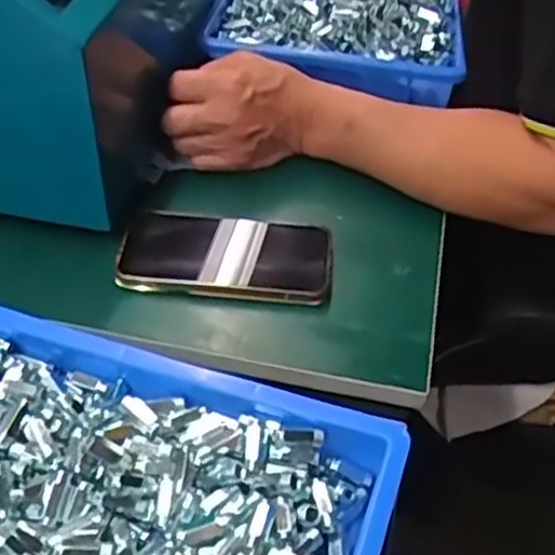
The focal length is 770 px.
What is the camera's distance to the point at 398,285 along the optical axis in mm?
562

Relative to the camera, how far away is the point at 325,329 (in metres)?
0.535

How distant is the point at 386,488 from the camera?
16.27 inches

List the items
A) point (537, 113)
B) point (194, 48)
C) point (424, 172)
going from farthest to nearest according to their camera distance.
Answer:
point (194, 48) > point (424, 172) > point (537, 113)

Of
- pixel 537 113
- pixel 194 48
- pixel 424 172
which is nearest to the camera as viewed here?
pixel 537 113

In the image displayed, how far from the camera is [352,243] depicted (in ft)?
1.947

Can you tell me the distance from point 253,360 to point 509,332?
0.321 m

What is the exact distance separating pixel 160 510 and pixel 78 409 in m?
0.074

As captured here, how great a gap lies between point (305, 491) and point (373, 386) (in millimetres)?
107

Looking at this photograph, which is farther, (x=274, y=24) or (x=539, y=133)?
(x=274, y=24)

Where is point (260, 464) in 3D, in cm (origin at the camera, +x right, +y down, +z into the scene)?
(-0.9, 10.2, 42.5)

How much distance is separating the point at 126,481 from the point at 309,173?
33.1cm

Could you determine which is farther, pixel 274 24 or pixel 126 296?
pixel 274 24

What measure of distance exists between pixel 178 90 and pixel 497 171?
0.258m

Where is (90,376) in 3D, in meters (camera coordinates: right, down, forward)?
(-0.112, 0.059, 0.467)

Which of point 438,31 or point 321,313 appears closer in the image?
point 321,313

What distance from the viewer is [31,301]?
0.589m

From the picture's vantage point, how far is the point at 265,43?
68.6cm

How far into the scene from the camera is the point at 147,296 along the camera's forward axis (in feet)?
1.836

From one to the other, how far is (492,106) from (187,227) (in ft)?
0.874

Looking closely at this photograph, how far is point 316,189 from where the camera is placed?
63.7cm

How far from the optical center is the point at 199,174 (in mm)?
649

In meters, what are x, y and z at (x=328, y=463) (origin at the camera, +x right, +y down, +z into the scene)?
(0.029, 0.105, 0.435)
